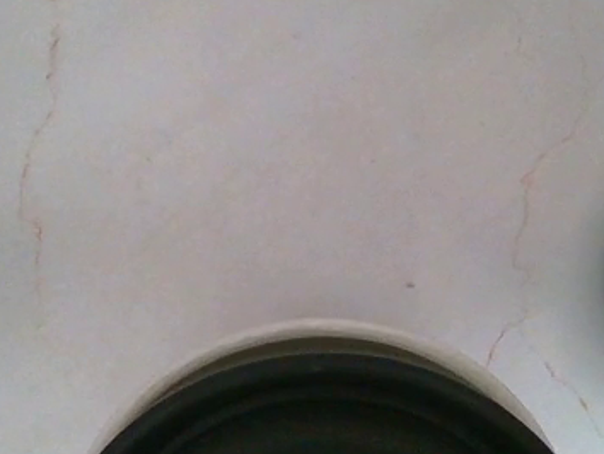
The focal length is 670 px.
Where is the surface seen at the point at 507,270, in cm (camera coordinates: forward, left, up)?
(21.9, -6.8, -1.4)

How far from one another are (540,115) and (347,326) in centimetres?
9.6

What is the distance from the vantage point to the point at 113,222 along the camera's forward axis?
22.5cm

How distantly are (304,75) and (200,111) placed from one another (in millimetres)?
37

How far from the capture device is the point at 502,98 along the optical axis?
22.7 centimetres

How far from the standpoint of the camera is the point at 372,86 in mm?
229

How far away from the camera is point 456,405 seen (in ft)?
0.30

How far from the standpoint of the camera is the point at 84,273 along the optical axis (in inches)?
8.77

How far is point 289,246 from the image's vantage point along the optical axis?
22.2 centimetres

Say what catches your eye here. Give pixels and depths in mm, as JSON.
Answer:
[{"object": "white marbled tabletop", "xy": [285, 101], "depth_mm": 229}]

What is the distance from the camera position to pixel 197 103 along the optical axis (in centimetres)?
23.0

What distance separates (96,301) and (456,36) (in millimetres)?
149

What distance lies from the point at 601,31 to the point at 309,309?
13.6cm

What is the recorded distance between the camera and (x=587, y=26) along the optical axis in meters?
0.23

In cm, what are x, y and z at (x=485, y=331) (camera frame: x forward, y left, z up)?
(21.7, -6.0, -3.4)
